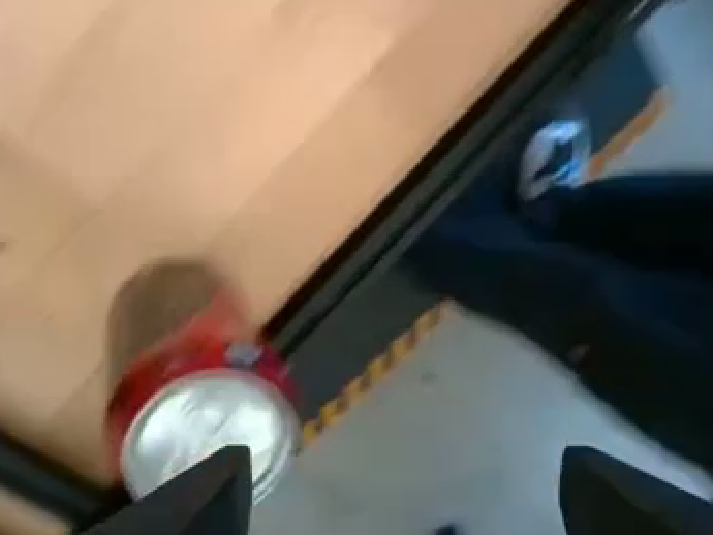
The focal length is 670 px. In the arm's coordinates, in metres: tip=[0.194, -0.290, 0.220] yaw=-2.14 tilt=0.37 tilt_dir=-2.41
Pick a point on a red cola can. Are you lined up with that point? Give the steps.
Red cola can: pixel (201, 389)
Going straight down, the gripper lands at: (192, 196)
Error right in the image ≈ -0.019 m
Error up in the image ≈ -0.035 m
Image right, in the arm's axes = (cos(yaw), sin(yaw)) = (cos(-2.14), sin(-2.14)) = (-0.539, -0.842)
Image up, in the arm's axes = (-sin(yaw), cos(yaw)) = (0.842, -0.539)
Move = error right · image right + error up · image up = -0.019 · (-0.539, -0.842) + (-0.035) · (0.842, -0.539) = (-0.019, 0.035) m
Goal = tip + move = (0.194, -0.290) + (-0.019, 0.035) = (0.175, -0.255) m
Distance to move = √((-0.019)² + 0.035²) = 0.040 m
Lined up (within 0.02 m)? 0.040 ≥ 0.02, so no
